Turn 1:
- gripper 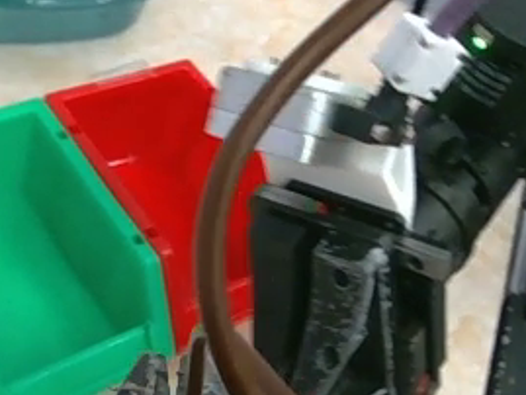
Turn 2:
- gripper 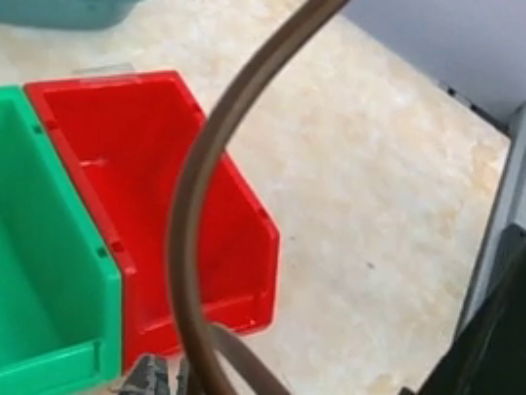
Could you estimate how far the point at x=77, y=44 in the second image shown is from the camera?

673 millimeters from the camera.

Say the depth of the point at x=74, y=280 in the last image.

I'd say 479 millimeters.

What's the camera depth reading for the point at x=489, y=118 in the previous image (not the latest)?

That's 328 millimeters.

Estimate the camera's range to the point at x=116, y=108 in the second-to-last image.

It's 579 millimeters away.

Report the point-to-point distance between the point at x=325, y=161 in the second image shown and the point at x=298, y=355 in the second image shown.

approx 201 millimeters

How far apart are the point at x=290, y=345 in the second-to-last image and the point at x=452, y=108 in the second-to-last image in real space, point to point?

Roughly 109 millimeters.

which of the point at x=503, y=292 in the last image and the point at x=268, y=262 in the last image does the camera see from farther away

The point at x=268, y=262 in the last image, by depth.

